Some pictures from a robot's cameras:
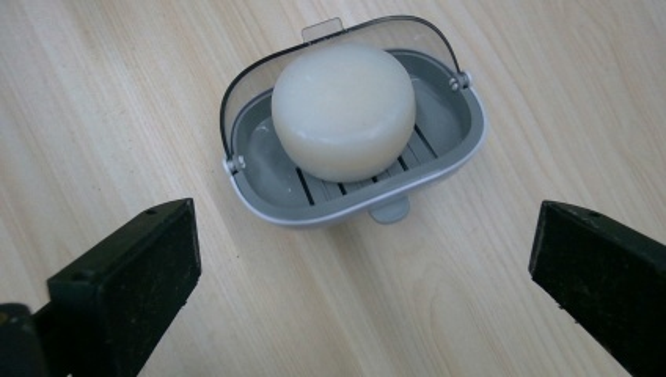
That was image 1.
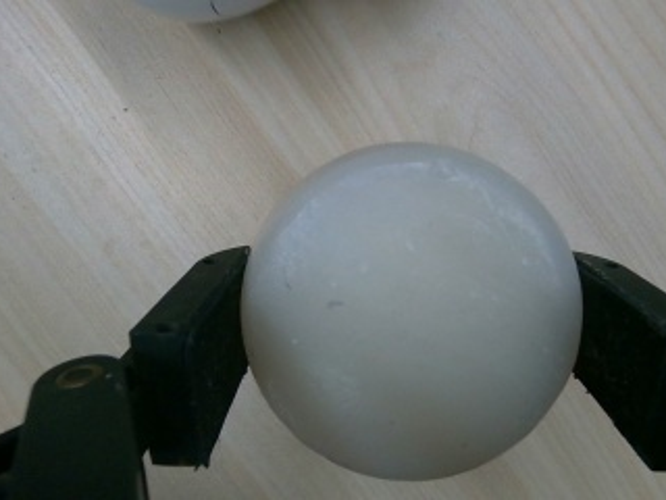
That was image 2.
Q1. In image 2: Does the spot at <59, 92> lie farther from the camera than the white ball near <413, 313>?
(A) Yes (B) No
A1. (A) Yes

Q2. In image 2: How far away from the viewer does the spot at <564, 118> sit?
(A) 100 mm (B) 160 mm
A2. (B) 160 mm

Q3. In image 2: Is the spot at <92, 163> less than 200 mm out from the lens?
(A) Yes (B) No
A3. (A) Yes

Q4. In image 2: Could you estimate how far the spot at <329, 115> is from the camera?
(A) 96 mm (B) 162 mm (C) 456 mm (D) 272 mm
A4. (B) 162 mm

